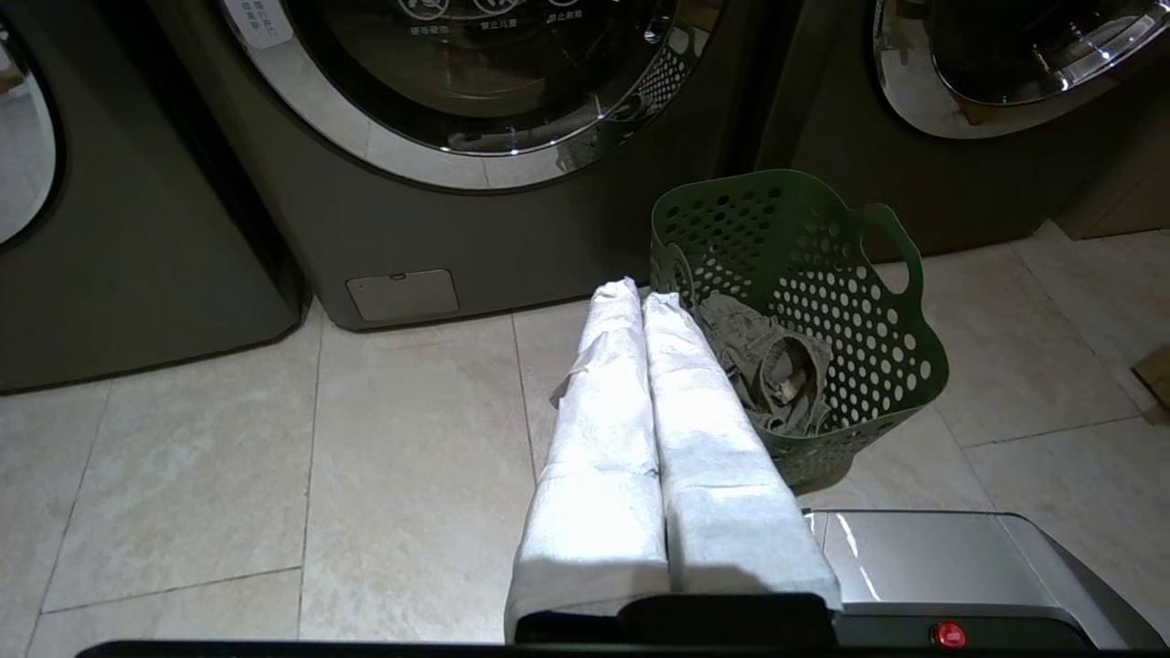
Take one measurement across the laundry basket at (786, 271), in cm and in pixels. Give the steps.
Real size ≈ 40.2 cm
Opposite edges: (722, 178), (895, 427)
Size in pixels = sqrt((895 - 722)^2 + (427 - 178)^2) = 303 px
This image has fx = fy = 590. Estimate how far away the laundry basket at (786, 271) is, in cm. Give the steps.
Depth = focal length * real size / size in pixels = 590 * 40.2 / 303 = 78.3 cm
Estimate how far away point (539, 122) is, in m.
0.77
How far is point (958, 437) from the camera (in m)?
0.94
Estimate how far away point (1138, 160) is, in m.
1.05
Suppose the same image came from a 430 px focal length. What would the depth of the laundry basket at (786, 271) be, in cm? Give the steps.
Depth = focal length * real size / size in pixels = 430 * 40.2 / 303 = 57.0 cm
